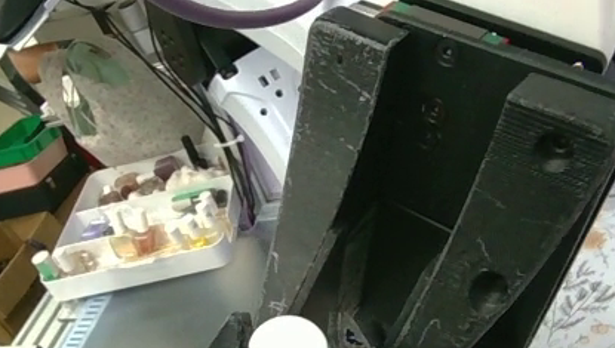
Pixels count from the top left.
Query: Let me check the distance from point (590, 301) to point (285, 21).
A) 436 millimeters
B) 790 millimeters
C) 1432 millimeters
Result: A
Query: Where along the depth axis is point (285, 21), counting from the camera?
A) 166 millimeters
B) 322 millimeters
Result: B
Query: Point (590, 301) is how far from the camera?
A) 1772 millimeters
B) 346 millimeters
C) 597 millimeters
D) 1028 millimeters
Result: C
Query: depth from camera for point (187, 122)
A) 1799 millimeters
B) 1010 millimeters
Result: B
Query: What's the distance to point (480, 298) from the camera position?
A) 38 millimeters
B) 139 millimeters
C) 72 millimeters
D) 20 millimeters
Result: B
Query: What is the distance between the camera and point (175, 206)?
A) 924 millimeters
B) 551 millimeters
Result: A
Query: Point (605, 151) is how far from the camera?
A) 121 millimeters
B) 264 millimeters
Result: A
